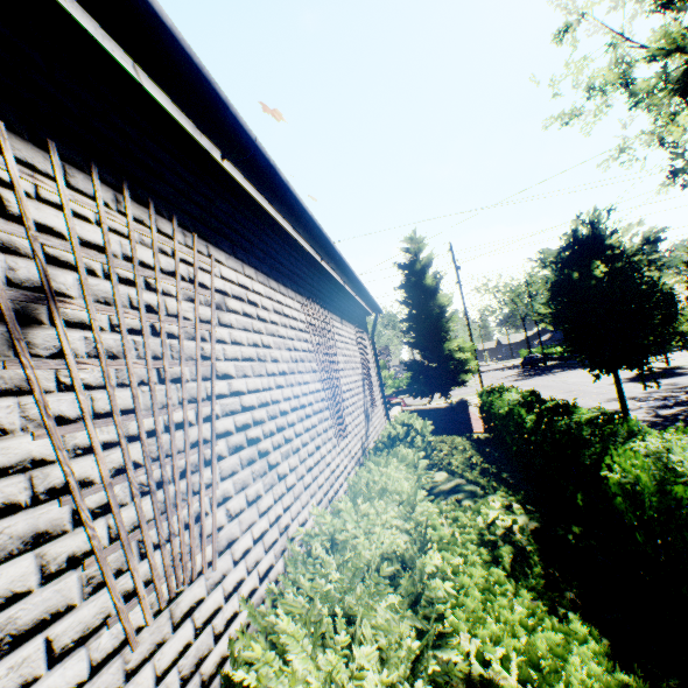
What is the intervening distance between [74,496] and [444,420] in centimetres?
1449

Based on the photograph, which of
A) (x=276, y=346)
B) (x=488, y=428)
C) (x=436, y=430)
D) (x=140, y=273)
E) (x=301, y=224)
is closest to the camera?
(x=140, y=273)

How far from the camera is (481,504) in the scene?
553 centimetres

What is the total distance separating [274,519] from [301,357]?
5.70 feet

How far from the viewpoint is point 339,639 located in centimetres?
160

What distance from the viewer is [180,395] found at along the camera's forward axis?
1917 mm

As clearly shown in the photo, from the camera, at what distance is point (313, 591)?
2004mm

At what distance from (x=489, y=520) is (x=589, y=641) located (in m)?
2.20

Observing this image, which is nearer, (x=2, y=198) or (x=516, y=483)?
(x=2, y=198)

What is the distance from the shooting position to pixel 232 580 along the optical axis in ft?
6.69

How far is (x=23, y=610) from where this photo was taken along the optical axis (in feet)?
3.48

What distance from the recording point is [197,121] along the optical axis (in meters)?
2.17

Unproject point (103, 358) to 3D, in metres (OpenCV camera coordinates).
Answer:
(-0.95, 0.06, 1.46)

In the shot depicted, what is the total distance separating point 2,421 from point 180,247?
4.31ft

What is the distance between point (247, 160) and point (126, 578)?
248 centimetres

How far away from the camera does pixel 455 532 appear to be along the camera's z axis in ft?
15.7

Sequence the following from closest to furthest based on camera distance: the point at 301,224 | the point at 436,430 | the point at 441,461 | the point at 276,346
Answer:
the point at 276,346, the point at 301,224, the point at 441,461, the point at 436,430

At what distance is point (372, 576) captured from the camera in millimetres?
2094

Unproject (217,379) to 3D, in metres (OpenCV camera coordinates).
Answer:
(-0.78, 0.22, 2.29)

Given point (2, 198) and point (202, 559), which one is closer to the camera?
point (2, 198)

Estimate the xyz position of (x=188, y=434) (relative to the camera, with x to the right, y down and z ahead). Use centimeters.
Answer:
(-78, 45, 187)

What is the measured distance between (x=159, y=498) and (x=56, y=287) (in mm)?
960

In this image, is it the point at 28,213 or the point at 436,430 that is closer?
the point at 28,213
